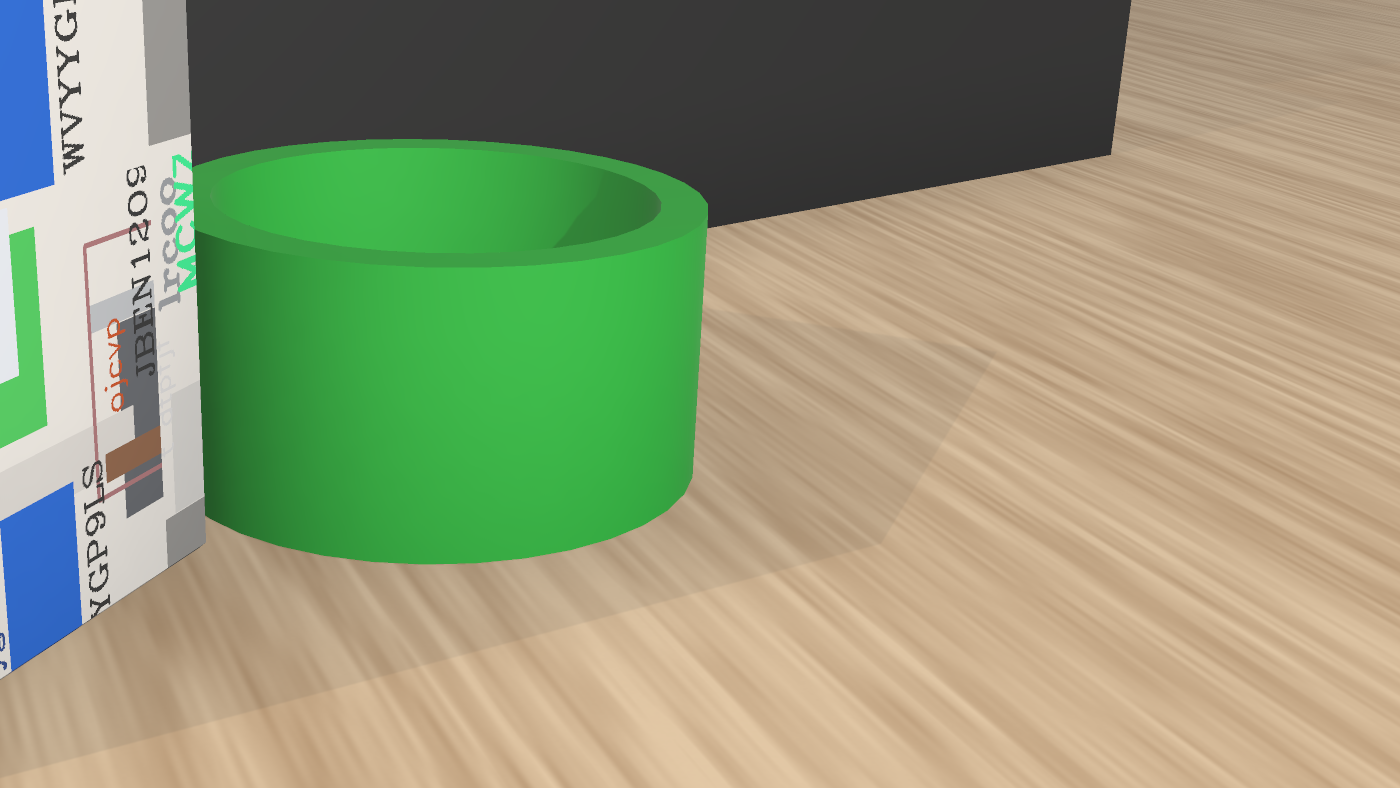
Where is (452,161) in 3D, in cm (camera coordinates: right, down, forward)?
(-4.7, -4.4, 34.6)

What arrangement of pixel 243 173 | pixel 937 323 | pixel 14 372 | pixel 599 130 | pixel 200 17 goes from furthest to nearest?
1. pixel 599 130
2. pixel 937 323
3. pixel 200 17
4. pixel 243 173
5. pixel 14 372

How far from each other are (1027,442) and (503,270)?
4.94 inches

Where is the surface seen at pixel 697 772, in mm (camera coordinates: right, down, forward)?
(0, 48, 229)

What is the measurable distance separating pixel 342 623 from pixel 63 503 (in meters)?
0.04

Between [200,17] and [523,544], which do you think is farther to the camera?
[200,17]

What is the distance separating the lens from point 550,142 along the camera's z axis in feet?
1.47

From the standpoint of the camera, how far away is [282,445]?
0.28 meters

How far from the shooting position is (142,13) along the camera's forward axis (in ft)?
0.81

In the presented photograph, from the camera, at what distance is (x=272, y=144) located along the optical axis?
1.287 ft

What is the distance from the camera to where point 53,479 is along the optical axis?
24.4cm

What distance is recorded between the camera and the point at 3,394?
0.23 metres

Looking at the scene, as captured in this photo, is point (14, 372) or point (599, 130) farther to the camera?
point (599, 130)

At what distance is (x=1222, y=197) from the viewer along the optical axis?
56.8 centimetres

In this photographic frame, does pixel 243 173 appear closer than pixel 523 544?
No

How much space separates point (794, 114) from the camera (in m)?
0.51

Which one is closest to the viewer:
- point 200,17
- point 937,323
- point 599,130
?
point 200,17

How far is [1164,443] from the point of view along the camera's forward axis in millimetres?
353

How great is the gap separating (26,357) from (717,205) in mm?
279

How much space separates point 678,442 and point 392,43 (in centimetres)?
14.7

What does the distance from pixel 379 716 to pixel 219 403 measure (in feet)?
0.23

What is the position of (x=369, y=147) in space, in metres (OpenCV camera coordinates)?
(-0.062, -0.047, 0.342)

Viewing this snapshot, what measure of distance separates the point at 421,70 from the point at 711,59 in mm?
93
